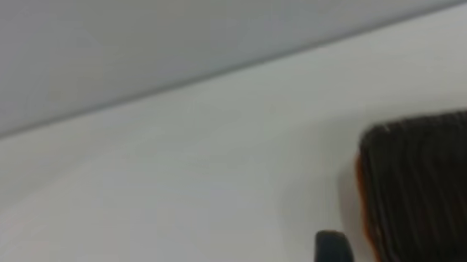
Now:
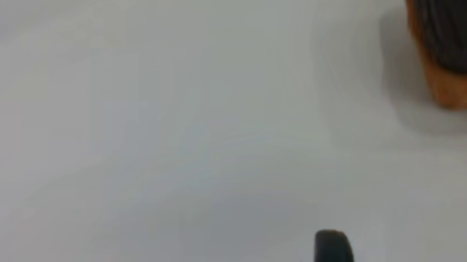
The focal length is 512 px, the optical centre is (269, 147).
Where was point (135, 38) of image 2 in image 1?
[112, 214]
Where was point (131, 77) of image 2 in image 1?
[114, 261]
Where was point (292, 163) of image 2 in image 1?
out of view
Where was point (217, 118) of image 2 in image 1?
out of view
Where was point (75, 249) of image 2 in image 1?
out of view
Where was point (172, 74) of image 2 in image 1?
[152, 254]
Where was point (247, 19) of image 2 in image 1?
[217, 184]
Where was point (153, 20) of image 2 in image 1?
[128, 192]
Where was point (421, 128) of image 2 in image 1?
out of view
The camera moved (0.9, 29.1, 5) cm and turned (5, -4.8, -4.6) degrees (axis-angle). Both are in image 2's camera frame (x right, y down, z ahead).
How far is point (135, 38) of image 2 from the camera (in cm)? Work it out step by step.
Match in image 1: (112, 214)
Lens distortion: small
Without the rotation = (112, 214) rotated by (-5, 4.8, 4.6) degrees = (149, 247)
Shift in y = 247 − 38 = 209 px
Pixels from centre = 247 − 147 = 100 px
Depth = (focal length × move down − pixels from centre × move ahead) / shift = (512 × 29.1 − 100 × 5) / 209 = (14899.2 − 500) / 209 = 14399.2 / 209 = 68.9 cm
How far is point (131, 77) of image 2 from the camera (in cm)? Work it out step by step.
Match in image 1: (114, 261)
Lens distortion: small
Without the rotation = (114, 261) rotated by (-5, 4.8, 4.6) degrees = (147, 295)
Shift in y = 295 − 77 = 218 px
Pixels from centre = 295 − 147 = 148 px
Depth = (focal length × move down − pixels from centre × move ahead) / shift = (512 × 29.1 − 148 × 5) / 218 = (14899.2 − 740) / 218 = 14159.2 / 218 = 65.0 cm
